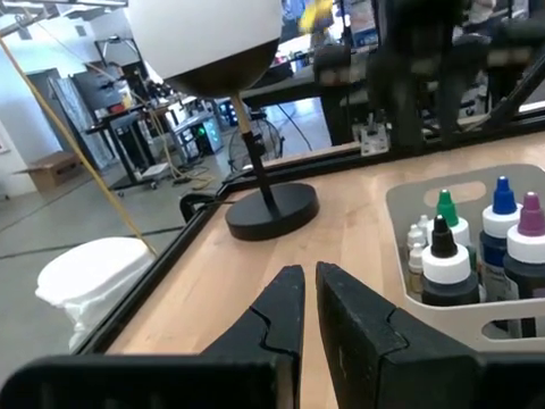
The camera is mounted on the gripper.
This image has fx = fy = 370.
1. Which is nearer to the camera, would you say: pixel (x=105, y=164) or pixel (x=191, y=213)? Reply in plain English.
Closer: pixel (x=191, y=213)
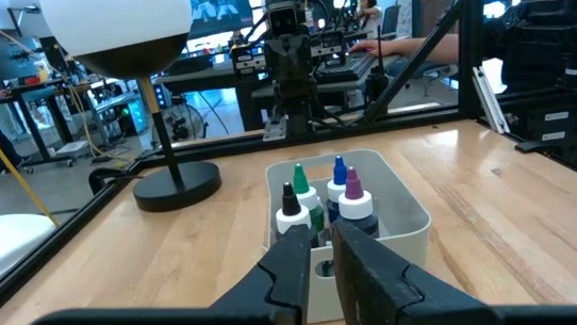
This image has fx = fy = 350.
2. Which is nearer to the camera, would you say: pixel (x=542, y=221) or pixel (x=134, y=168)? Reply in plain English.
Closer: pixel (x=542, y=221)
